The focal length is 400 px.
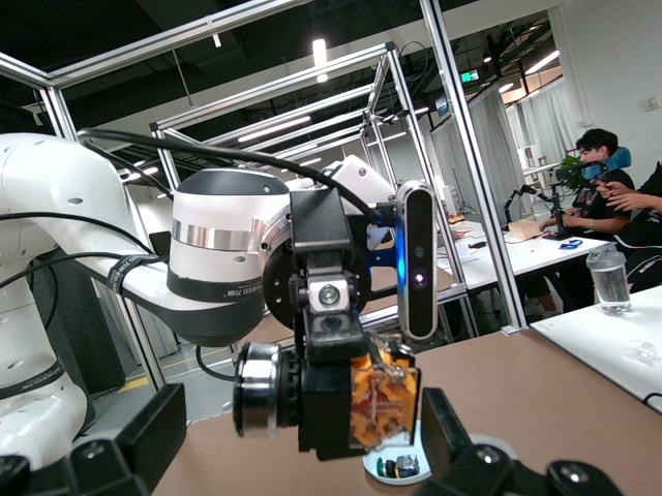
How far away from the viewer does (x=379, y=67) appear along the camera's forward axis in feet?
6.516

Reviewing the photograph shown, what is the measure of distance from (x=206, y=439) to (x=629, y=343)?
1161 mm

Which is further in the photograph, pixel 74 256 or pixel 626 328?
pixel 626 328

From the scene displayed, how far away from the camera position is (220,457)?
104.0 centimetres

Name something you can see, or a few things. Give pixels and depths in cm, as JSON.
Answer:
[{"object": "switch", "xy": [407, 466], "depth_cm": 77.4}]

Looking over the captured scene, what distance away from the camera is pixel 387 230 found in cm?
29.3

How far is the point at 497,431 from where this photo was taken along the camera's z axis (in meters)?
0.816

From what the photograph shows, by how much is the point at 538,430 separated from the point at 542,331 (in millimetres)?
470

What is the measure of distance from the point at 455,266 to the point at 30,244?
5.701ft

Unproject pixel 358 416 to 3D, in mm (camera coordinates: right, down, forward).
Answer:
(11, 77, 184)

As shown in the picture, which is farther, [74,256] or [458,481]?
[74,256]

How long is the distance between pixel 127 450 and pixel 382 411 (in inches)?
4.28

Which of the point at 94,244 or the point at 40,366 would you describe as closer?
the point at 94,244

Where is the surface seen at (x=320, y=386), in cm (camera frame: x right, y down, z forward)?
(-0.6, 6.2, 18.0)

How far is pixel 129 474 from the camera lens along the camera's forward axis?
3.99 inches

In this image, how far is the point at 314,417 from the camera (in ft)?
0.594

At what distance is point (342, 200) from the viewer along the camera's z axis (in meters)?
0.283

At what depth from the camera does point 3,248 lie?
47.2cm
